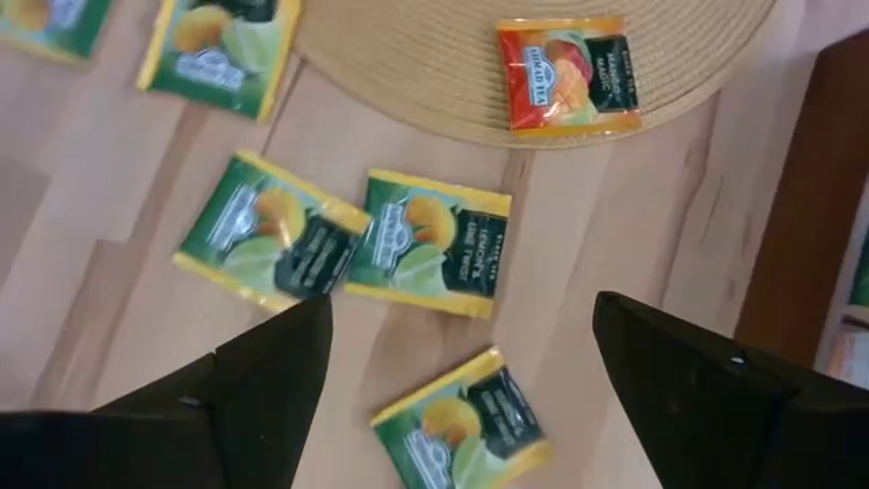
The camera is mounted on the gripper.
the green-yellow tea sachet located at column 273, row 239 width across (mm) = 75
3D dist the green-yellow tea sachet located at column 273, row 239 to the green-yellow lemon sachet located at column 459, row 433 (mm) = 137
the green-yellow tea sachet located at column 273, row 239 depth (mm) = 221
